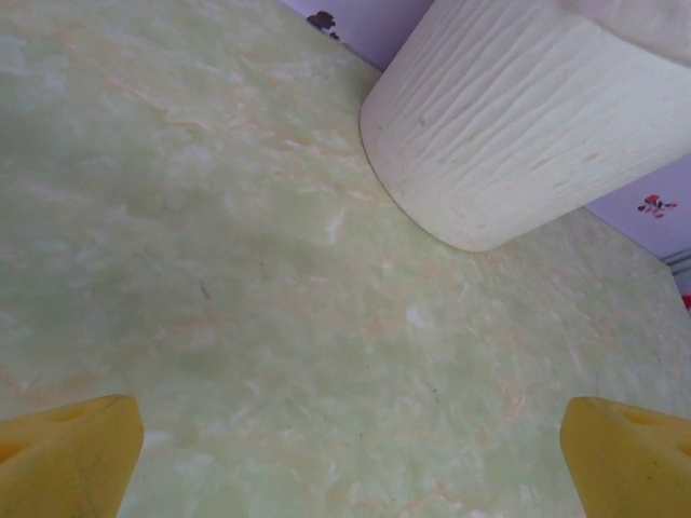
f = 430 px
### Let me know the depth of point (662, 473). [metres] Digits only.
0.065

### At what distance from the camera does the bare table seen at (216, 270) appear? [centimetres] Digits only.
26.9

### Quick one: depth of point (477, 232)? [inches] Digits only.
15.4

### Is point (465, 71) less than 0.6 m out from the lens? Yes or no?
yes

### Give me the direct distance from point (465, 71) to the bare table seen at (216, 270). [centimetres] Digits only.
23.0

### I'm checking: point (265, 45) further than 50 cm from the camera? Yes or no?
no

